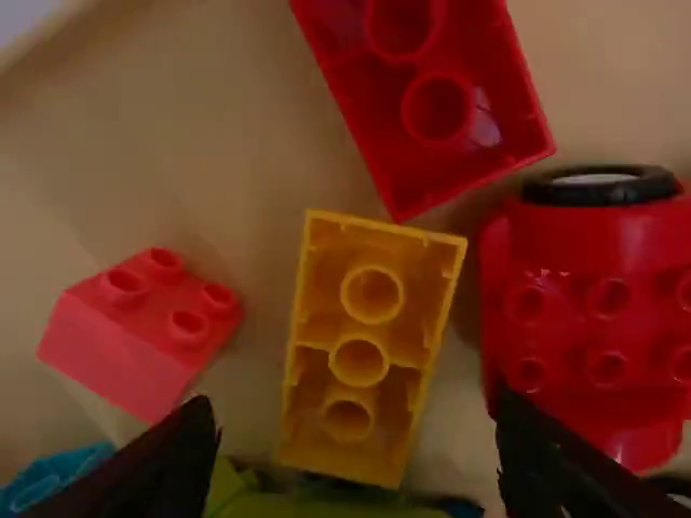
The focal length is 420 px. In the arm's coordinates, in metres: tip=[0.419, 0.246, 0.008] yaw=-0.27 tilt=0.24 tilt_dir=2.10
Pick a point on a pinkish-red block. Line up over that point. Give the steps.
Pinkish-red block: pixel (141, 329)
Spot straight below the gripper: (357, 413)
Error right in the image ≈ -0.043 m
Error up in the image ≈ 0.022 m
Image right, in the arm's axes = (cos(yaw), sin(yaw)) = (cos(-0.27), sin(-0.27)) = (0.964, -0.267)
Image up, in the arm's axes = (-sin(yaw), cos(yaw)) = (0.267, 0.964)
Move = error right × image right + error up × image up = -0.043 × (0.964, -0.267) + 0.022 × (0.267, 0.964) = (-0.036, 0.033) m
New position = tip + move = (0.419, 0.246) + (-0.036, 0.033) = (0.383, 0.279) m
Distance to move = √((-0.036)² + 0.033²) = 0.049 m
Lined up before moving (within 0.02 m)? 0.049 ≥ 0.02, so no
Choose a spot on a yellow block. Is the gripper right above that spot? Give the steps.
Yellow block: pixel (373, 297)
Spot straight below the gripper: (357, 413)
Error right in the image ≈ 0.003 m
Error up in the image ≈ 0.027 m
Image right, in the arm's axes = (cos(yaw), sin(yaw)) = (cos(-0.27), sin(-0.27)) = (0.964, -0.267)
Image up, in the arm's axes = (-sin(yaw), cos(yaw)) = (0.267, 0.964)
Move = error right × image right + error up × image up = 0.003 × (0.964, -0.267) + 0.027 × (0.267, 0.964) = (0.010, 0.025) m
New position = tip + move = (0.419, 0.246) + (0.010, 0.025) = (0.429, 0.271) m
Distance to move = √(0.010² + 0.025²) = 0.027 m
Lined up (within 0.02 m)? 0.027 ≥ 0.02, so no
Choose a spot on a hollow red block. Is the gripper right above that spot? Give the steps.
Hollow red block: pixel (437, 103)
Spot straight below the gripper: (357, 413)
Error right in the image ≈ 0.015 m
Error up in the image ≈ 0.066 m
Image right, in the arm's axes = (cos(yaw), sin(yaw)) = (cos(-0.27), sin(-0.27)) = (0.964, -0.267)
Image up, in the arm's axes = (-sin(yaw), cos(yaw)) = (0.267, 0.964)
Move = error right × image right + error up × image up = 0.015 × (0.964, -0.267) + 0.066 × (0.267, 0.964) = (0.032, 0.060) m
New position = tip + move = (0.419, 0.246) + (0.032, 0.060) = (0.451, 0.306) m
Distance to move = √(0.032² + 0.060²) = 0.068 m
Lined up (within 0.02 m)? 0.068 ≥ 0.02, so no
